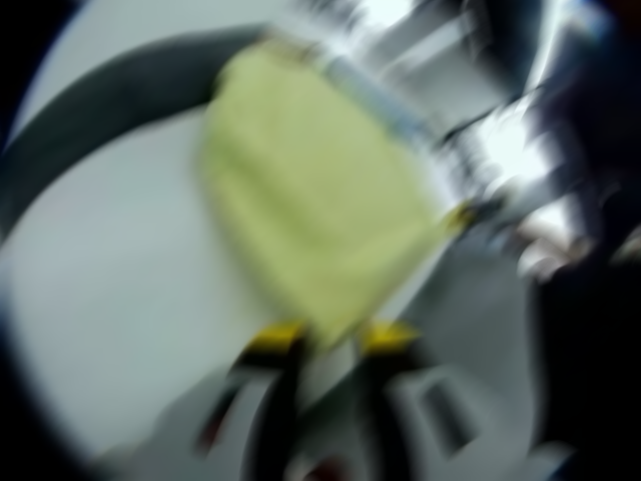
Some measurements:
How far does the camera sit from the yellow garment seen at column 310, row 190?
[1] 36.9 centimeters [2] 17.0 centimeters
[2]
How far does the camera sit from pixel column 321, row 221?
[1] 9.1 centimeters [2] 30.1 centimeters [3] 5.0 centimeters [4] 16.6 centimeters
[4]
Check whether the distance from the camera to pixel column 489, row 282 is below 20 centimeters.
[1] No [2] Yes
[1]
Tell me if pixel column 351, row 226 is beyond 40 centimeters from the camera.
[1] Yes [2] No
[2]
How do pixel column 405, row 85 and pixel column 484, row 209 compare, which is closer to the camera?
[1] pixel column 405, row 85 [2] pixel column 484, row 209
[2]
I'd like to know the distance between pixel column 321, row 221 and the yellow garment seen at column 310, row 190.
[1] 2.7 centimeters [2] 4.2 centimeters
[1]
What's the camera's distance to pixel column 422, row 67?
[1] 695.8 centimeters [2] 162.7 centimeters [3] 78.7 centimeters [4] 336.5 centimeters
[4]
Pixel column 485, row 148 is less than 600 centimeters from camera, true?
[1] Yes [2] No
[1]
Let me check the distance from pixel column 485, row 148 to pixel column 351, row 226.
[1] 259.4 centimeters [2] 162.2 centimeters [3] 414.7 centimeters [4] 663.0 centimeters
[3]
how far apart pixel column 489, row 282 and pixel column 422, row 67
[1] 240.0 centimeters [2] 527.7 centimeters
[2]
